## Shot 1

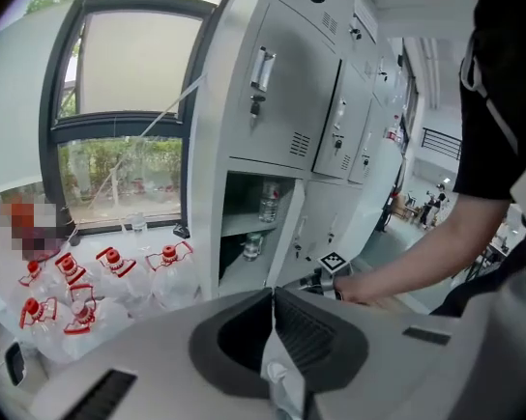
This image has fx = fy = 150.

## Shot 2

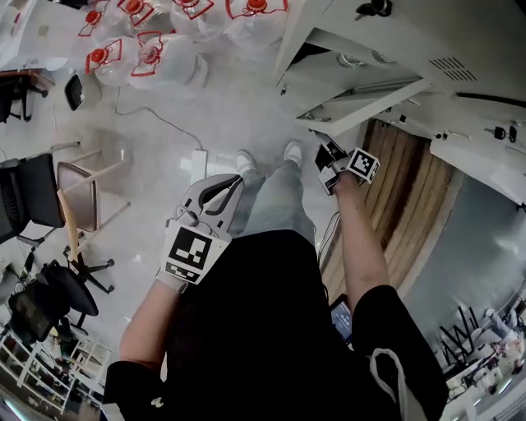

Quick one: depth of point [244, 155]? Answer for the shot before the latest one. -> Roughly 13.2 inches.
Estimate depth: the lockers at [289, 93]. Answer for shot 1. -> Roughly 12.3 inches.
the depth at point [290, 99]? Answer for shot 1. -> Roughly 12.7 inches.
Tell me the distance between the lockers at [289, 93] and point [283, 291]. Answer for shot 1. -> Roughly 16.6 inches.
